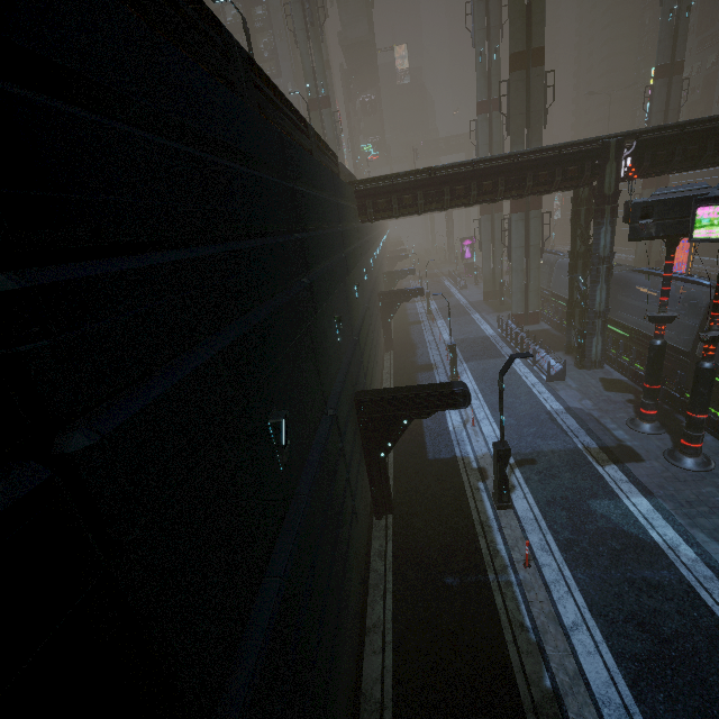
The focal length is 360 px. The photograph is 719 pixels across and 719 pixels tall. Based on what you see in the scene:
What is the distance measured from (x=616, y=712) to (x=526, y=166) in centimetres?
1965

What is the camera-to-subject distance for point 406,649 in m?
8.98

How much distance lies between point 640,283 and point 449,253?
5110cm

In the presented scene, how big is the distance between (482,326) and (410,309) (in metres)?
11.6

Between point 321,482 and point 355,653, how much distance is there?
5.34 meters

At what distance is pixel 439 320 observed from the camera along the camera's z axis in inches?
1421

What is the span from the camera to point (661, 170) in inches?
694

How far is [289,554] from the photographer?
500 cm

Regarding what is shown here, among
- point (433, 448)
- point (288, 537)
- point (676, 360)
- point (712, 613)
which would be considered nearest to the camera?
point (288, 537)

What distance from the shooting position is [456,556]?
11.2 meters

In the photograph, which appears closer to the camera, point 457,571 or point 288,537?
point 288,537

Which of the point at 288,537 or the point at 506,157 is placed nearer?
the point at 288,537

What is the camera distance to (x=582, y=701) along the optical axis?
7555 millimetres

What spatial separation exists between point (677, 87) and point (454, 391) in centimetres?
4169

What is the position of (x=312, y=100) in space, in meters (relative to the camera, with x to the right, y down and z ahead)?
(-4.53, -25.17, 34.94)

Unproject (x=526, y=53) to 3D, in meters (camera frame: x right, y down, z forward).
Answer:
(11.13, -20.42, 23.98)

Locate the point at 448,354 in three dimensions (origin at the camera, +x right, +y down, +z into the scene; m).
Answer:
(6.74, -0.38, 27.12)

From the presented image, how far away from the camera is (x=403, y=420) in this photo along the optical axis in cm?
1174

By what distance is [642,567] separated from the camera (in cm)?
999

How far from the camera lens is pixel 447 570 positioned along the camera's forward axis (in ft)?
35.5

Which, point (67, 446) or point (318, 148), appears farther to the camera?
point (318, 148)

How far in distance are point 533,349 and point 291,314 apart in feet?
66.9

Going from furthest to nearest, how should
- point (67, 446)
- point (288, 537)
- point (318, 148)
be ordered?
point (318, 148) → point (288, 537) → point (67, 446)
